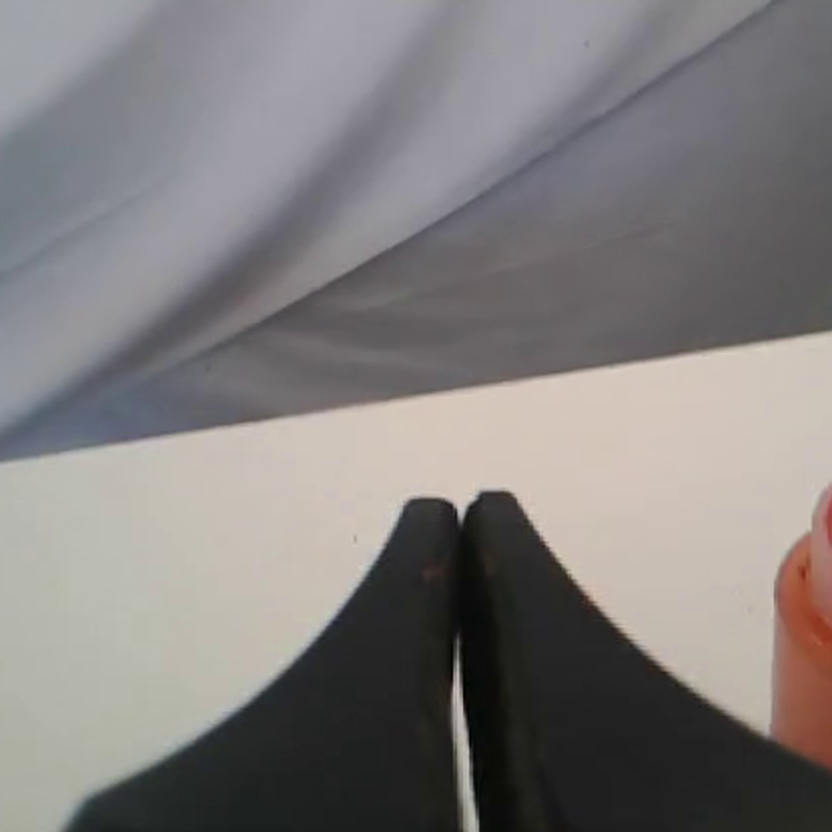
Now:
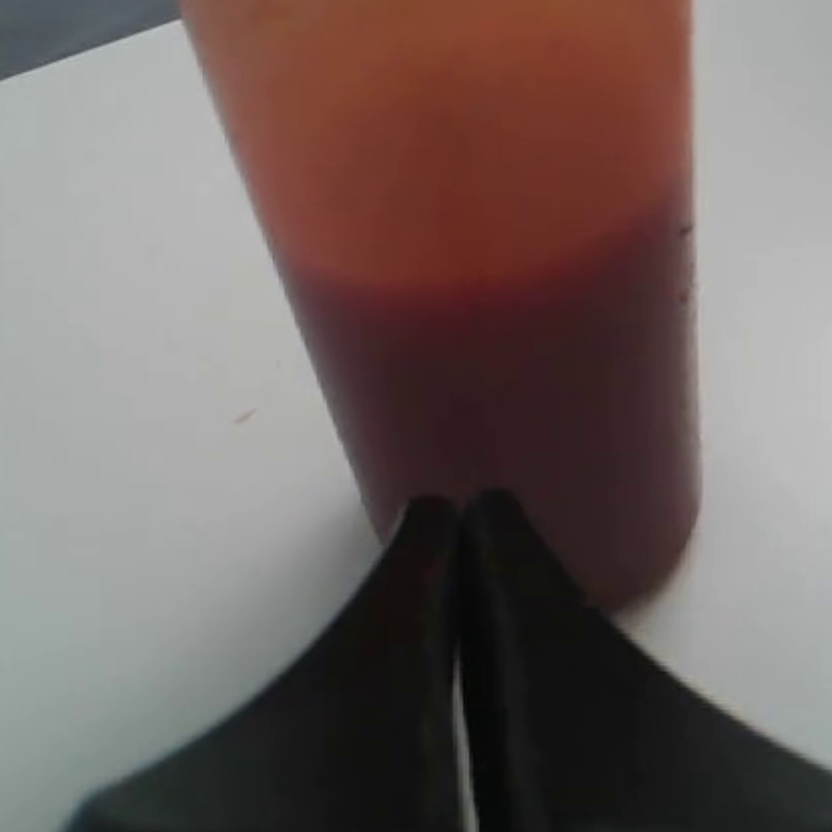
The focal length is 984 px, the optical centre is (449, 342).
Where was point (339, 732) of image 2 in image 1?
on the gripper
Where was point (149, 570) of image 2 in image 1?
out of view
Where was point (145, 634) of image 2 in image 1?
out of view
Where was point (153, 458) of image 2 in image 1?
hidden
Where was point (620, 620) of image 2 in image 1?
out of view
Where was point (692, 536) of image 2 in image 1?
out of view
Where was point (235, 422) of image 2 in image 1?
hidden
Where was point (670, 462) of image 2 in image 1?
out of view
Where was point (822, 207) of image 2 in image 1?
out of view
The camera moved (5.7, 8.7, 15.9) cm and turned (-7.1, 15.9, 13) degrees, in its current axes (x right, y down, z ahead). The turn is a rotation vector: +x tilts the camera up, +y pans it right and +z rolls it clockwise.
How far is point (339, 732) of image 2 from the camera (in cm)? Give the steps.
In image 1: it moves with the camera, so can't triangulate
Depth by eye: about 7.1 cm
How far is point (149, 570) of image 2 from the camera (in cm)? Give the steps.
In image 1: out of view, so can't triangulate
Depth by eye: about 22.7 cm
